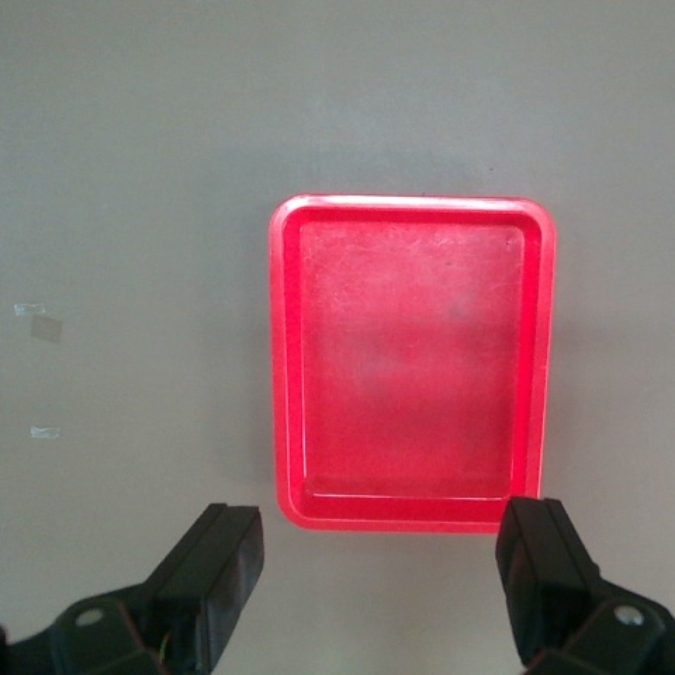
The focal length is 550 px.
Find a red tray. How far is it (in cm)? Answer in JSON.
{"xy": [411, 301], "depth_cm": 53.9}
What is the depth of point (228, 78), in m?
0.503
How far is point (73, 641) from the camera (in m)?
0.099
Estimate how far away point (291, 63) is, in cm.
50.0
